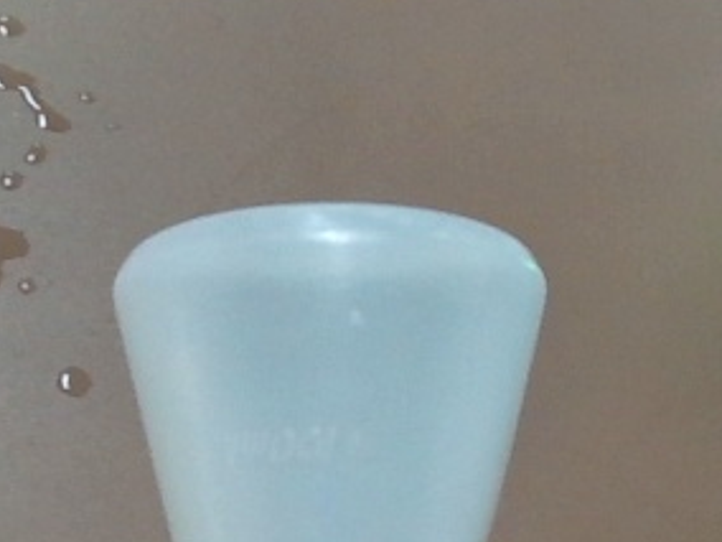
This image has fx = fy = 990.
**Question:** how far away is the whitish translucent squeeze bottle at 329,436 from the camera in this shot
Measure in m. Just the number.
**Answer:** 0.131

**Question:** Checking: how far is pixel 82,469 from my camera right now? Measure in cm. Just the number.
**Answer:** 33.1

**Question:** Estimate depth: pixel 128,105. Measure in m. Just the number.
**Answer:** 0.395

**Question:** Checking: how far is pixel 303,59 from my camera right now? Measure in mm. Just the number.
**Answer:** 432

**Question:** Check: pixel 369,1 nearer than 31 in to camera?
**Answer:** yes

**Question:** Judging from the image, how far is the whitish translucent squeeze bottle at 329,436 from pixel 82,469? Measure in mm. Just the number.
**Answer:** 223

